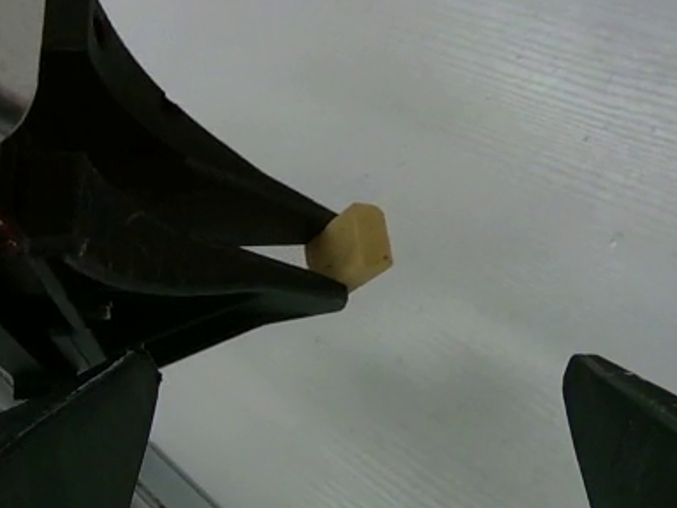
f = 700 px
The picture puts the spot at (605, 159) at a depth of 29 centimetres.
Between the spot at (516, 368) and the spot at (181, 368), the one that comes first in depth is the spot at (516, 368).
The spot at (605, 159) and the spot at (516, 368) are 10 centimetres apart.
The spot at (568, 218) is at a depth of 30 centimetres.
Comparing the spot at (334, 250) with the spot at (122, 162), the object at greater depth is the spot at (334, 250).
Seen from the camera, the spot at (178, 55) lies at a depth of 45 centimetres.
The Euclidean distance from the spot at (568, 218) to the spot at (178, 55) measures 28 centimetres.
